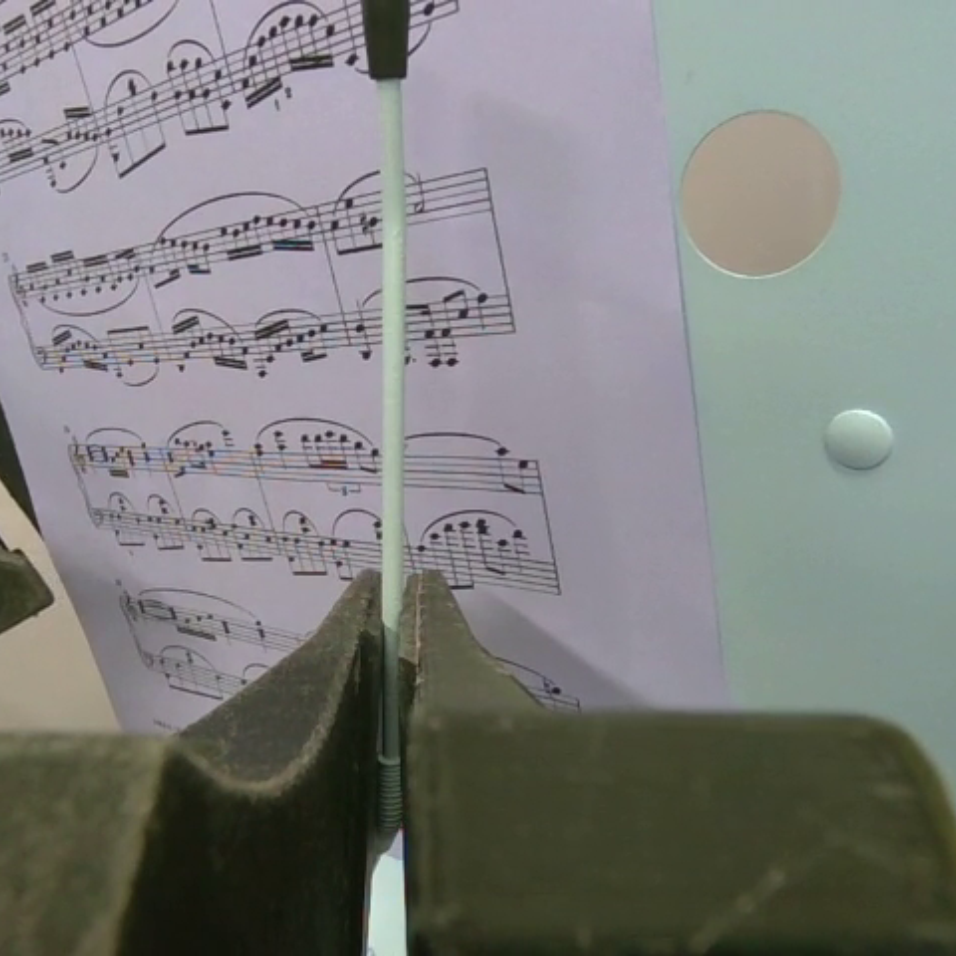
the sheet at (150, 134) left-right relation to gripper = Left
the sheet at (150, 134) approach-axis distance ahead of gripper = 0.073 m
